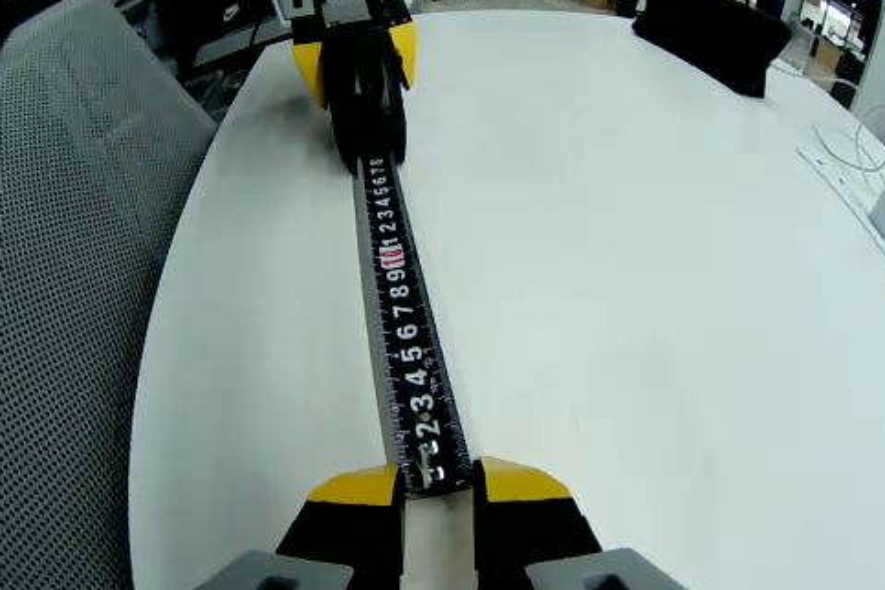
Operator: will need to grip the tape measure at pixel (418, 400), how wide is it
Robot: Somewhere near 2.4cm.
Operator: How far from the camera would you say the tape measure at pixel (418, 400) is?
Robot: Its depth is about 13.3cm.
